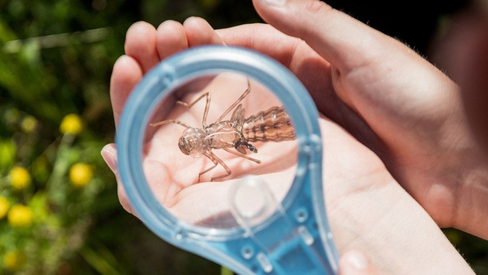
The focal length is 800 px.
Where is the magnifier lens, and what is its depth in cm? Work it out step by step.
Location: (219, 150)
Edges: (216, 227), (224, 72)
Size in pixels = sqrt((224 - 216)**2 + (227 - 72)**2) = 155 px
Actual size ~ 7.3 cm
Distance from the camera = focal length * actual size / size in pixels = 800 * 7.3 / 155 = 37.7 cm
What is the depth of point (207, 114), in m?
0.394
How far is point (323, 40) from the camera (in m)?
0.367
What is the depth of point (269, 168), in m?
0.364
